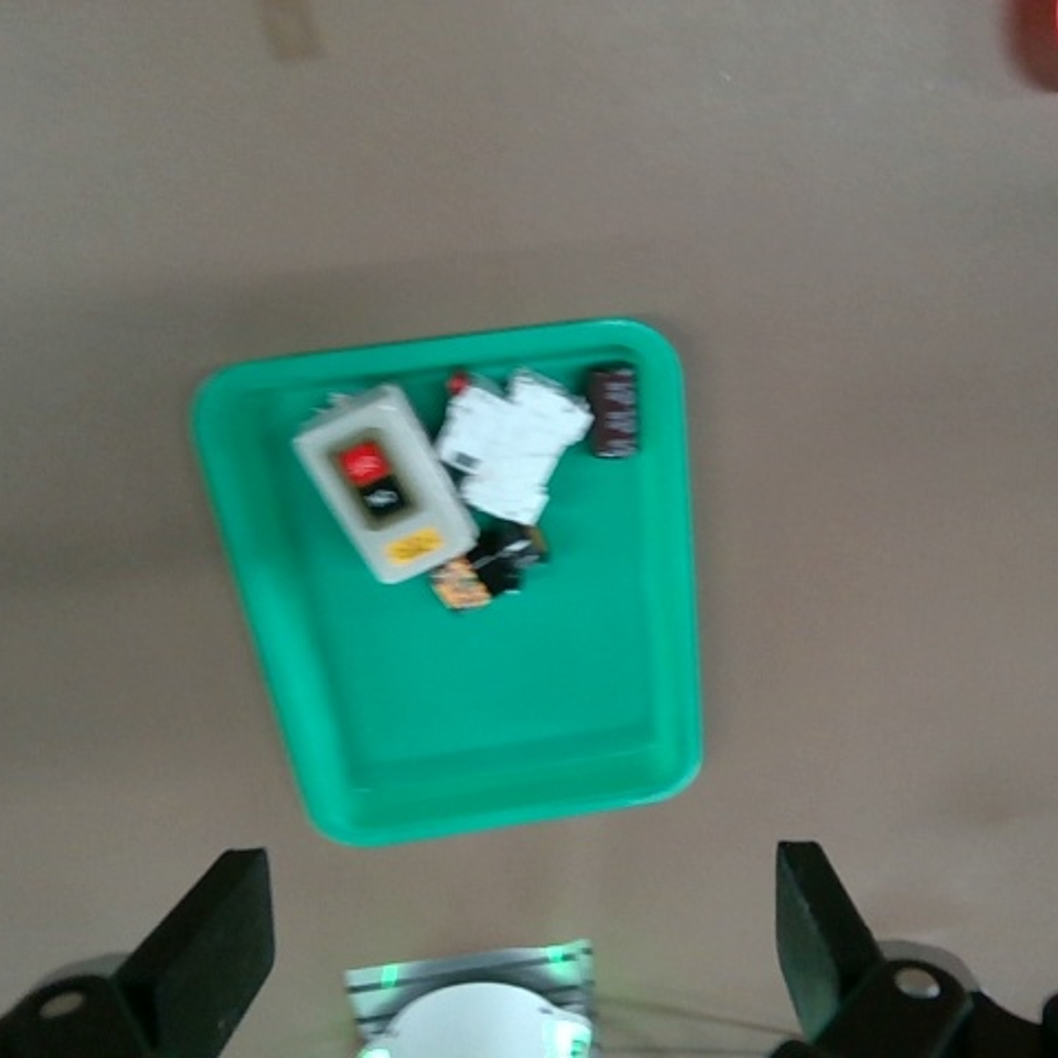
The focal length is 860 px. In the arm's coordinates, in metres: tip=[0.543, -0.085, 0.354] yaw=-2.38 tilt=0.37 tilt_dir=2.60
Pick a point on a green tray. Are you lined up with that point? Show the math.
Green tray: pixel (435, 721)
Spot straight below the gripper: (499, 395)
Gap right in the image ~ -0.055 m
Gap up in the image ~ -0.230 m
Image right, in the arm's axes = (cos(yaw), sin(yaw)) = (cos(-2.38), sin(-2.38)) = (-0.724, -0.690)
Image up, in the arm's axes = (-sin(yaw), cos(yaw)) = (0.690, -0.724)
Move = gap right * image right + gap up * image up = -0.055 * (-0.724, -0.690) + (-0.230) * (0.690, -0.724) = (-0.119, 0.204) m
Target = tip + move = (0.543, -0.085) + (-0.119, 0.204) = (0.424, 0.119) m
Length of the move = sqrt((-0.119)**2 + 0.204**2) = 0.236 m
Lined up (within 0.02 m)? 0.236 >= 0.02, so no
